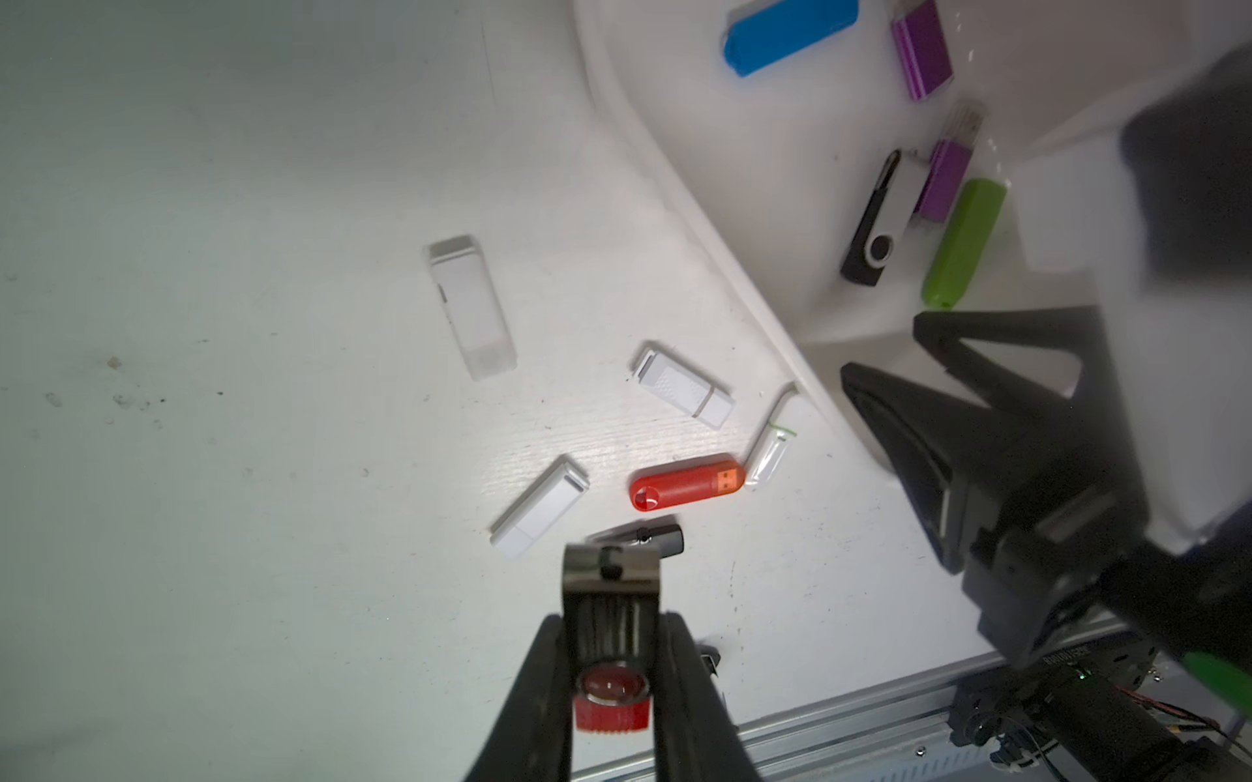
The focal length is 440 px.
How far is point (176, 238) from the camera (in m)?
0.164
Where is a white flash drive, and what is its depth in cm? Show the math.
Location: (667, 378)
Edge pixels: (640, 361), (728, 417)
Size in the image = √((728 − 640)² + (417 − 361)²) = 104 px
Physical size ≈ 5.5 cm
Distance = focal length × physical size ÷ size in the image = 440 × 5.5 ÷ 104 = 23.3 cm
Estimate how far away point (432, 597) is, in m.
0.239
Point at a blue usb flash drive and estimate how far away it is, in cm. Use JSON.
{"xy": [771, 39], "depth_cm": 17.2}
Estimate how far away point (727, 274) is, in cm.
20.7
